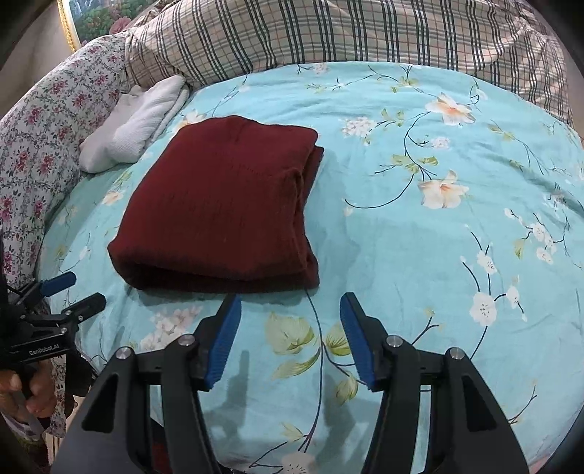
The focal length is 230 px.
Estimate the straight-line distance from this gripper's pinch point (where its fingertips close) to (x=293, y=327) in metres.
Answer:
0.049

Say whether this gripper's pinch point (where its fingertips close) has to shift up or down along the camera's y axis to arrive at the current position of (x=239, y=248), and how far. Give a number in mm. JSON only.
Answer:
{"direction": "up", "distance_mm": 30}

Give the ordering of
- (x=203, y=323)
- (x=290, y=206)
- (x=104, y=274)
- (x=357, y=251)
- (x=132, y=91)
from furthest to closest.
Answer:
(x=132, y=91), (x=104, y=274), (x=357, y=251), (x=290, y=206), (x=203, y=323)

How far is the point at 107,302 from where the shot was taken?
211mm

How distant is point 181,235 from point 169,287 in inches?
2.61

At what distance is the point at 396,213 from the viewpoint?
0.664 ft

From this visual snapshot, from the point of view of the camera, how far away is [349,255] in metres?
0.193

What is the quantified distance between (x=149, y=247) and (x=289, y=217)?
12.5 cm

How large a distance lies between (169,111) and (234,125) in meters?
0.375

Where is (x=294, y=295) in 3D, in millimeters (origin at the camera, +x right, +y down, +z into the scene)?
(4, 46, 182)

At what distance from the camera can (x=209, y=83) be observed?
0.505 m

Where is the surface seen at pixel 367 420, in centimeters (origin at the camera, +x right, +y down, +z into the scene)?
(5.3, 12.4, 10.9)

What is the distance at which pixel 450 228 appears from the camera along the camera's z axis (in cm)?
16.7

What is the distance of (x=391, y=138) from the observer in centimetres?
27.9

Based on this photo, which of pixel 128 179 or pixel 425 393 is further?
pixel 128 179

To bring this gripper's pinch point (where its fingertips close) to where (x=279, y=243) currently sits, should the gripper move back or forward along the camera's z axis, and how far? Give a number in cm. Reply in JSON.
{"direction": "forward", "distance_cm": 2.9}

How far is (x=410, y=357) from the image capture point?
64 millimetres

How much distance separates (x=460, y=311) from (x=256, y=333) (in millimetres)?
161

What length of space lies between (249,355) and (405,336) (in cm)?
11.8

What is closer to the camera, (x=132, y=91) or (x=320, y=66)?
(x=320, y=66)

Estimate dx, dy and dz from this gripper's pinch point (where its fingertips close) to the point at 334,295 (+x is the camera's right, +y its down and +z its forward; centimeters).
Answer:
(3.5, 0.9, 4.6)

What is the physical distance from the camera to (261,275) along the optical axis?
16.3 cm

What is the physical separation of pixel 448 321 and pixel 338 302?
0.293ft

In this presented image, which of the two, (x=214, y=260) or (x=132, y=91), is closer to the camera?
(x=214, y=260)

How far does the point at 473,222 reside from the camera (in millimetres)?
161

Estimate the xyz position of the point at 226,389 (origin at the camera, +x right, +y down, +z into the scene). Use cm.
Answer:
(-5.0, 11.9, 14.3)

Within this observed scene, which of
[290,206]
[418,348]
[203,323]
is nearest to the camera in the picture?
[203,323]
